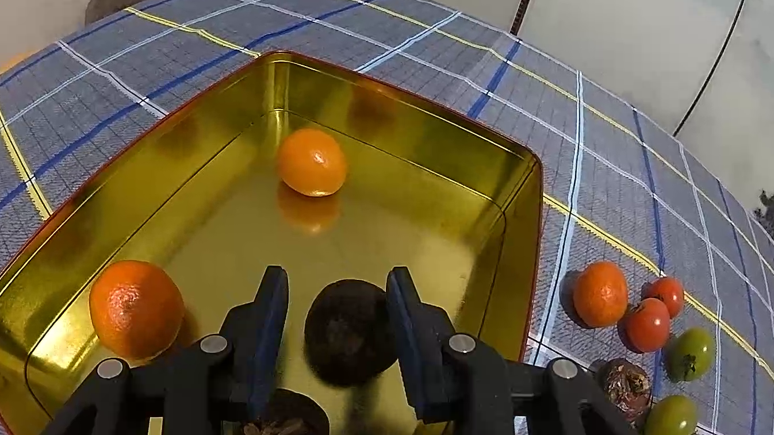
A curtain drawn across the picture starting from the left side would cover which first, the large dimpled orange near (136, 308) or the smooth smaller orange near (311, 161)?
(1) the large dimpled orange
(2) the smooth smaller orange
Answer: 1
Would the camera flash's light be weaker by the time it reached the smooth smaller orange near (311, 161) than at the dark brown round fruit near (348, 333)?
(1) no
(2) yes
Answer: 2
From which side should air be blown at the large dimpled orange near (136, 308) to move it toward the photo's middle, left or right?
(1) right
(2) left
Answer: 2
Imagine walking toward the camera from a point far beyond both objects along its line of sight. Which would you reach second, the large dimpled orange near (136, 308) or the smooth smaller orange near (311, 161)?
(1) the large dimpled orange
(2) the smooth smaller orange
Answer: 1
